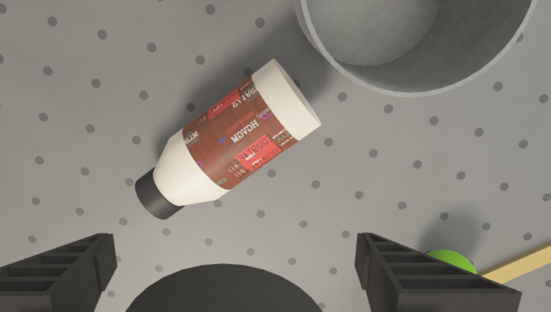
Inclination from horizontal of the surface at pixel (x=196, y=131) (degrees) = 51
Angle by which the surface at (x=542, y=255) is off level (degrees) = 0
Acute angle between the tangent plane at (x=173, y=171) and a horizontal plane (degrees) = 33
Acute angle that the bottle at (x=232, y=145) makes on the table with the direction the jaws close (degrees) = 38
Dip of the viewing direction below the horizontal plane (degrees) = 72
